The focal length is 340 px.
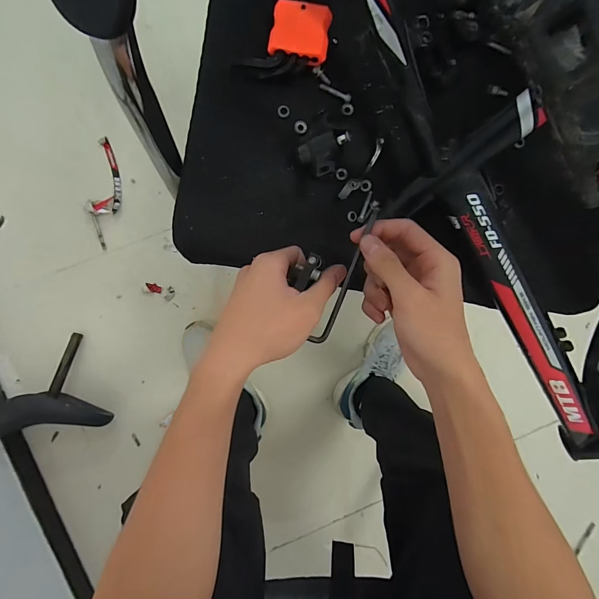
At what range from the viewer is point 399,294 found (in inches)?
9.41

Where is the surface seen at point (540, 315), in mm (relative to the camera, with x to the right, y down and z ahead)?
(260, 18, 363)

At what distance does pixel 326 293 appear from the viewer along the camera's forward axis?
0.278 meters

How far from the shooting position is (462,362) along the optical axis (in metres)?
0.237

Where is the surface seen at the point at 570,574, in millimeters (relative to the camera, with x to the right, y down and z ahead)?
(192, 195, 238)

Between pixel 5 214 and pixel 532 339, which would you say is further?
pixel 5 214

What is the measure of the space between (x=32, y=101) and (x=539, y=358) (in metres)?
1.047

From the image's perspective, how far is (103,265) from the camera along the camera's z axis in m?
0.756

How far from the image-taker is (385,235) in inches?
10.65

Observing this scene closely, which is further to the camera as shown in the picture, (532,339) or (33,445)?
(33,445)

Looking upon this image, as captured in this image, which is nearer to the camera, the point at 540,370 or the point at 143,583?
the point at 143,583

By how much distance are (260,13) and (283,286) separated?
28.0cm

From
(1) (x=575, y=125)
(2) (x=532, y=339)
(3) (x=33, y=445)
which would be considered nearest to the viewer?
(1) (x=575, y=125)

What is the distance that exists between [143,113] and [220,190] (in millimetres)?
87

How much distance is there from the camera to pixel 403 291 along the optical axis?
23.7 cm

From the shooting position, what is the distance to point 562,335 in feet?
1.252

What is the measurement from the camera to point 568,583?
0.233 m

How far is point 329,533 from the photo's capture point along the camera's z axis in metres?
0.800

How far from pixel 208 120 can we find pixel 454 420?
1.138ft

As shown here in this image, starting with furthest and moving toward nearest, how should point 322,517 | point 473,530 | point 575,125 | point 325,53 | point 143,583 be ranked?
point 322,517, point 325,53, point 473,530, point 143,583, point 575,125

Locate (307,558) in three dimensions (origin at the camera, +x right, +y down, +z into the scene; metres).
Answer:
(0.017, 0.586, 0.760)

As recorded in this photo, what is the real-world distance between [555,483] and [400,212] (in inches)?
37.67

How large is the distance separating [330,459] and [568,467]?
2.104 ft
